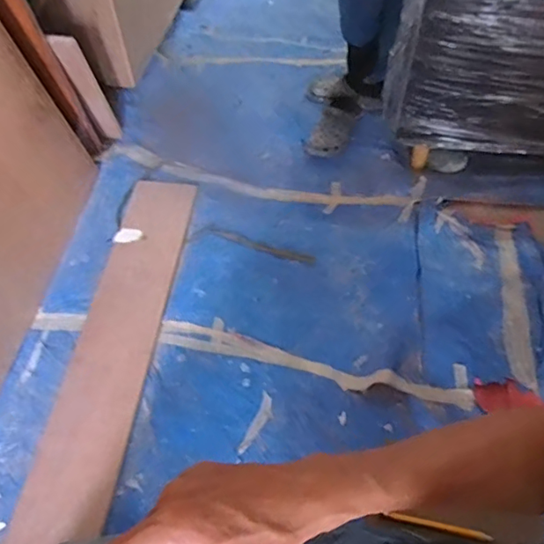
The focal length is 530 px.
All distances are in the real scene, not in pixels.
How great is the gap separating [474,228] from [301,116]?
2.290 ft

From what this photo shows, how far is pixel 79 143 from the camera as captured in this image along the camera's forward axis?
1.517 meters

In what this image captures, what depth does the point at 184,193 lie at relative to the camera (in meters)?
1.528

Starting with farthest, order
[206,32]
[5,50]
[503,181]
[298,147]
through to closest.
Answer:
[206,32], [298,147], [503,181], [5,50]

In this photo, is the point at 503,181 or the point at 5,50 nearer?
the point at 5,50

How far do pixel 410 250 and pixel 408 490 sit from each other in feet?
3.504

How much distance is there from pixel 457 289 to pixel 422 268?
97 mm

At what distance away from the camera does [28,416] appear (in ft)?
3.791

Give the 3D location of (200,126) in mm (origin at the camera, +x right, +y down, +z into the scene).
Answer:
(-240, -487, 1760)

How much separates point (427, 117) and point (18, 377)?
1.168 metres

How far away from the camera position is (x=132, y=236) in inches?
56.00

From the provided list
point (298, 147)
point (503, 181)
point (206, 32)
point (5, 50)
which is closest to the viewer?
point (5, 50)

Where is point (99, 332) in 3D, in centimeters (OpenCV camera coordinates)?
(-41.6, 14.6, 127.4)

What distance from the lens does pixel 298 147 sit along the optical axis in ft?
5.334

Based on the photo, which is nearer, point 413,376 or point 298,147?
point 413,376

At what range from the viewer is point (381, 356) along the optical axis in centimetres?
118.6

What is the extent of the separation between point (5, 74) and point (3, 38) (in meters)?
0.085

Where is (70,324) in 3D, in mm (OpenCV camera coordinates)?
(-493, 128, 1293)

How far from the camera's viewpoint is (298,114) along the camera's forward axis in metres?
1.776

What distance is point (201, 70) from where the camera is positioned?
6.302ft

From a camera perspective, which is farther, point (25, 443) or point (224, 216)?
point (224, 216)

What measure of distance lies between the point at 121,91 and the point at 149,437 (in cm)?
114.5

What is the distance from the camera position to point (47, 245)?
1341 mm
